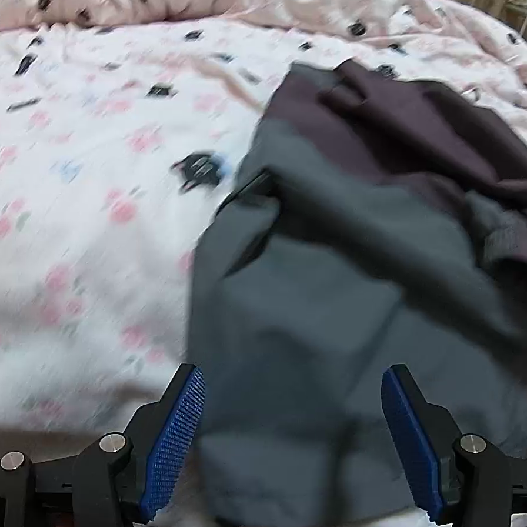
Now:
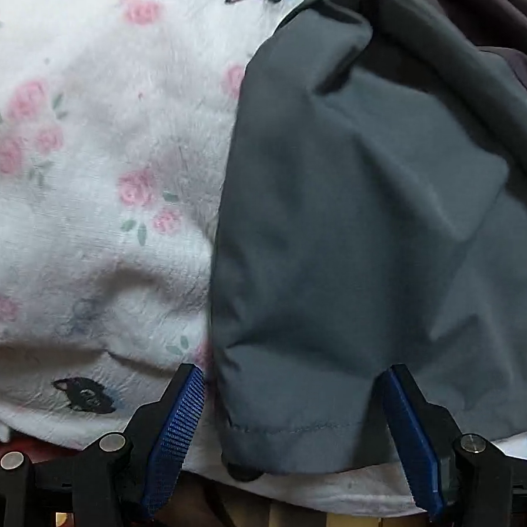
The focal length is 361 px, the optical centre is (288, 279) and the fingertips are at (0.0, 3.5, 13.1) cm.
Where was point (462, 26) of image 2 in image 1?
[378, 157]
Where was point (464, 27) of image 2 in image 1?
[383, 156]
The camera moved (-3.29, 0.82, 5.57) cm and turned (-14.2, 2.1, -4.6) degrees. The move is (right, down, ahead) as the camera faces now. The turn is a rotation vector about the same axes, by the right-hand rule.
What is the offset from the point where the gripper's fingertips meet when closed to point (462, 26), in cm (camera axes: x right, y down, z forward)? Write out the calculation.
Match in image 1: (378, 157)
Lens distortion: too large to triangulate
Depth: about 13.6 cm
Right of the camera: about 8.9 cm
Down from the camera: about -13.1 cm
Offset = (right, down, depth) - fingertips = (8.9, -13.1, 13.6) - (0.0, 3.5, 13.1) = (8.9, -16.6, 0.5) cm
Between the fingers? no
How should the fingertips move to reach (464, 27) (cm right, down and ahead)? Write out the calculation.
Match in image 1: (383, 156)
Lens distortion: too large to triangulate
Depth: about 13.6 cm
Right of the camera: about 9.1 cm
Down from the camera: about -13.0 cm
Offset = (right, down, depth) - fingertips = (9.1, -13.0, 13.6) - (0.0, 3.5, 13.1) = (9.1, -16.5, 0.5) cm
Between the fingers? no
